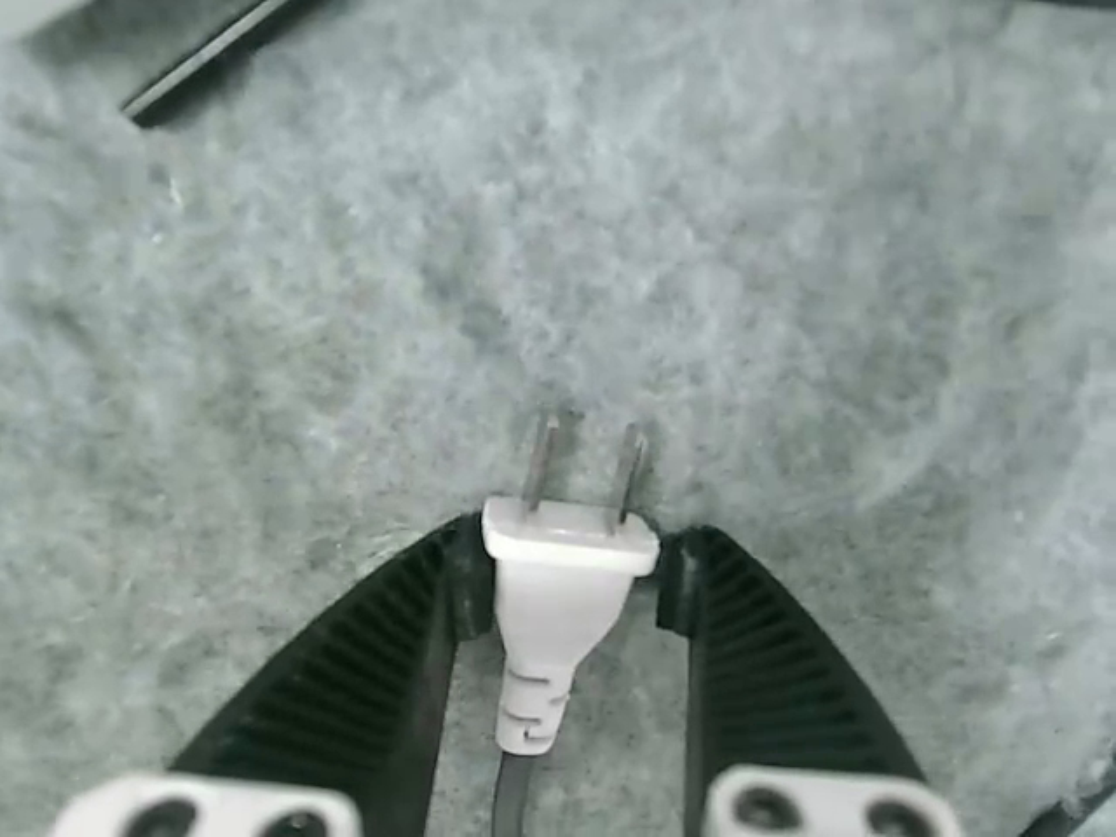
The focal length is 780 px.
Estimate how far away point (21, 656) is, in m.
0.119
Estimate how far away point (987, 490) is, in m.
0.128
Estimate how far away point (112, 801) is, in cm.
7.0
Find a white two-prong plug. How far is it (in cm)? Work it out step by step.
Location: (571, 558)
Edge pixels: (495, 588), (636, 578)
Size in the image = √((636 − 495)² + (588 − 578)²) = 141 px
Physical size ≈ 2.0 cm
Depth = focal length × physical size ÷ size in the image = 780 × 2.0 ÷ 141 = 11.1 cm
